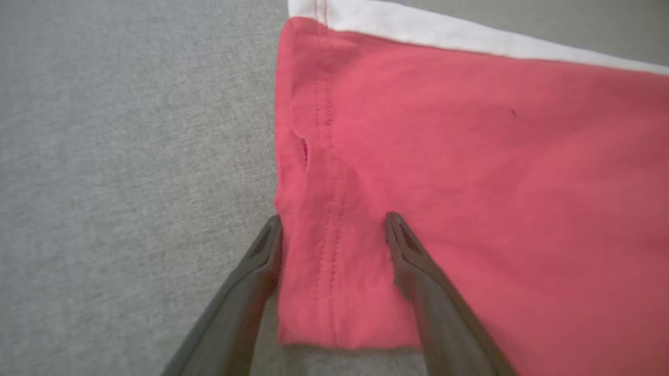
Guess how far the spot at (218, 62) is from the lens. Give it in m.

0.125 metres

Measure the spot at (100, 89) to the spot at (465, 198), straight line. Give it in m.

0.169 metres

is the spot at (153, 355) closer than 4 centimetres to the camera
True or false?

False

